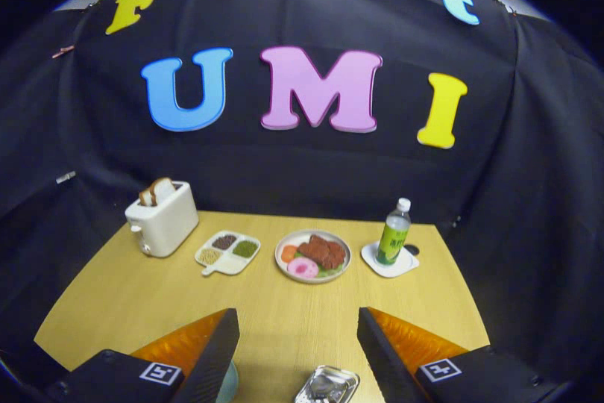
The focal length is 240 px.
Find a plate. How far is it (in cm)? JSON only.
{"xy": [295, 238], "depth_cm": 71.2}
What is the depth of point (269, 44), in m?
0.524
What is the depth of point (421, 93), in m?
0.582
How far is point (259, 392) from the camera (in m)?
0.322
